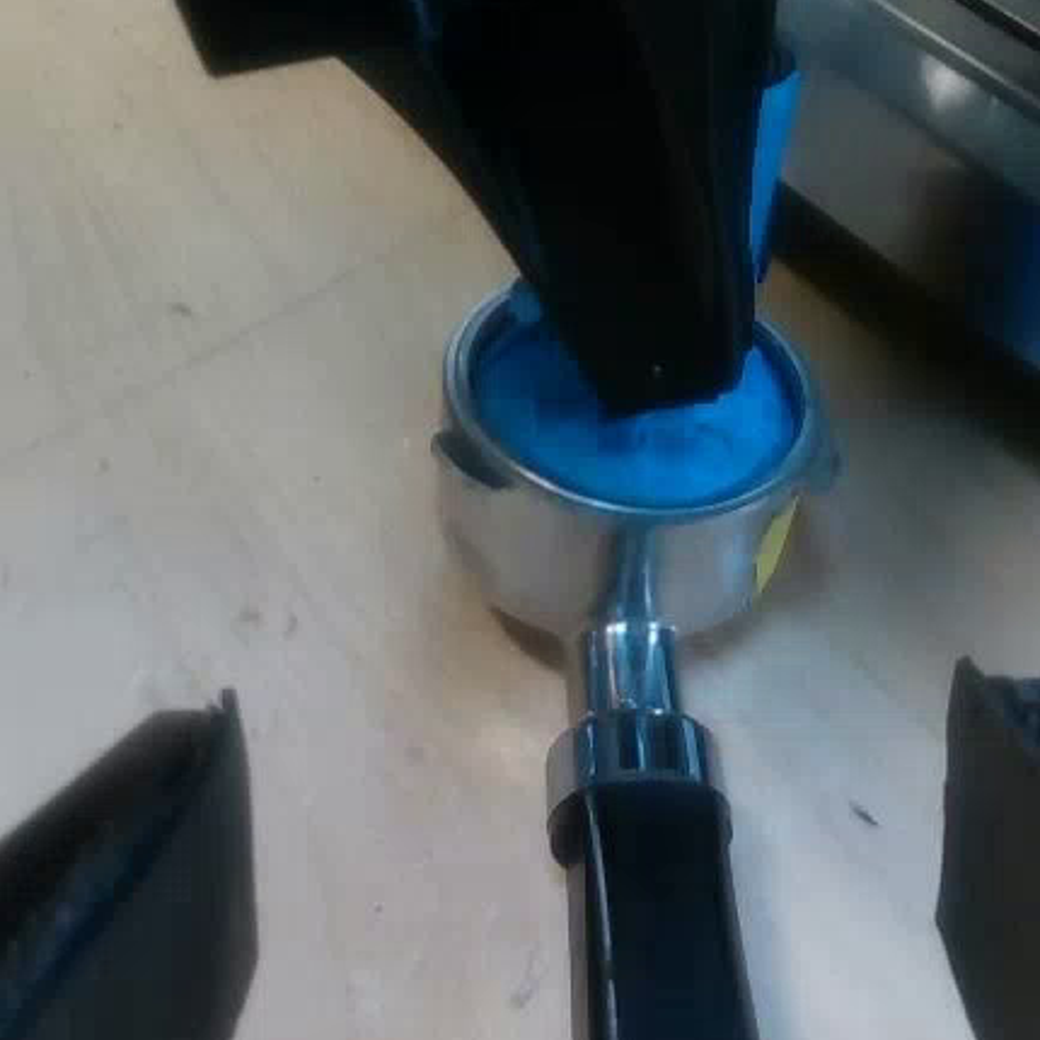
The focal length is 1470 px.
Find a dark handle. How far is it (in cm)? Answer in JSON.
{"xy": [661, 990], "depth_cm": 19.0}
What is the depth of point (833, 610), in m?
0.26
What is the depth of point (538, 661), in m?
0.25
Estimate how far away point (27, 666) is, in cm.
23.8
